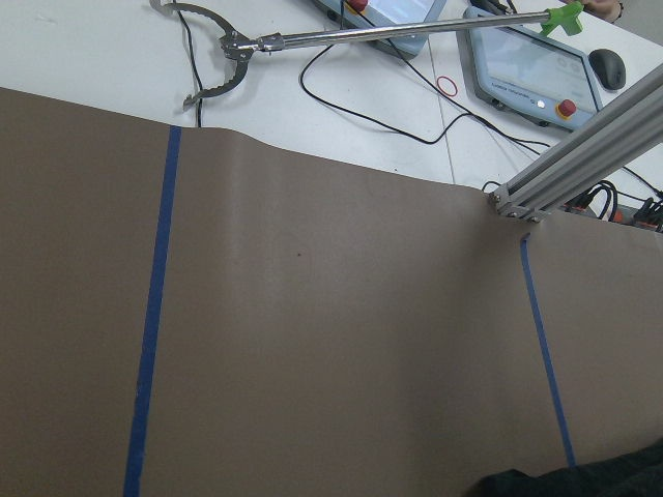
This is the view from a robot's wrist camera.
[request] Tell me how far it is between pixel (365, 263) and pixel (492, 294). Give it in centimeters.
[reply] 15.1 cm
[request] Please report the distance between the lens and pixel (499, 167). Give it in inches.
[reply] 30.6 in
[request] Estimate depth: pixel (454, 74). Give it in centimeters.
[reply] 83.4 cm
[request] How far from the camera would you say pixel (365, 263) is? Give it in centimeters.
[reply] 46.7 cm
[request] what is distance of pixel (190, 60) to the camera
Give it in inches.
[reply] 24.5 in
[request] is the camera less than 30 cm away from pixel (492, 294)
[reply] No
